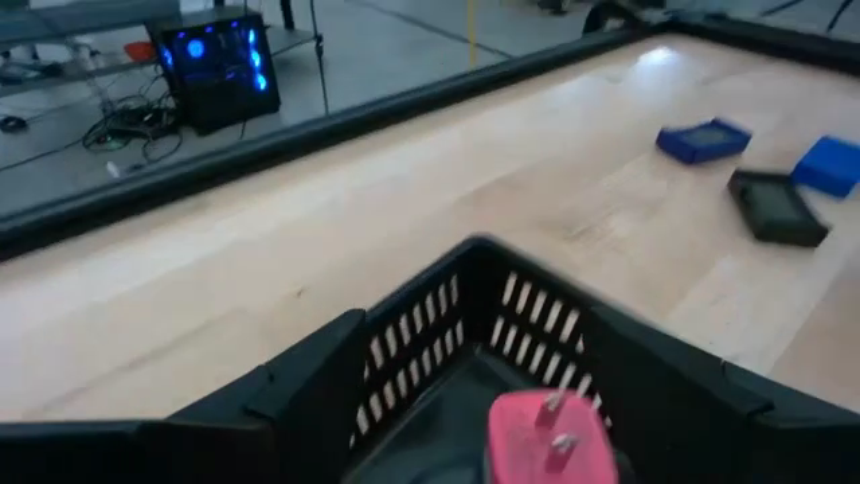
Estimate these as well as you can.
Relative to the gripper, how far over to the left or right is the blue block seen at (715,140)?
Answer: Right: 20.4 centimetres
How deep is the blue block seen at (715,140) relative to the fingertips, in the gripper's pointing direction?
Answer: 24.1 centimetres
